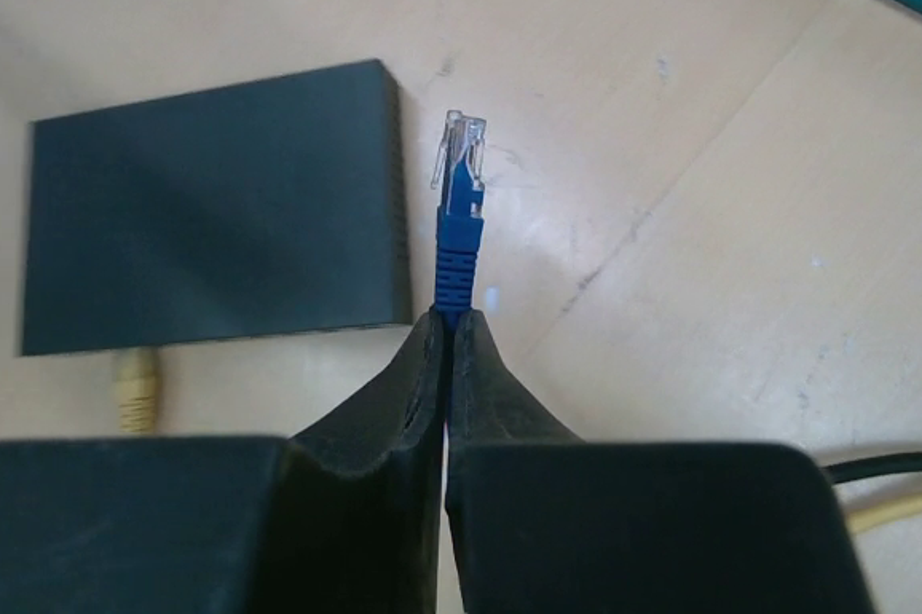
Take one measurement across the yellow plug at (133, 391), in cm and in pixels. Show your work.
Real span ~ 1.7 cm
Edge pixels: (114, 391), (158, 391)
Span in the image = 158 - 114 = 44 px
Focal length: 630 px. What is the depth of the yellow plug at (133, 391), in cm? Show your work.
Distance from the camera = focal length * real span / span in the image = 630 * 1.7 / 44 = 24.3 cm
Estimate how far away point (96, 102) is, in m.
0.285
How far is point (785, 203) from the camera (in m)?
0.218
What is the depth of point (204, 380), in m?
0.252
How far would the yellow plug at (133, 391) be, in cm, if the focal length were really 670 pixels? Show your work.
Distance from the camera = focal length * real span / span in the image = 670 * 1.7 / 44 = 25.9 cm
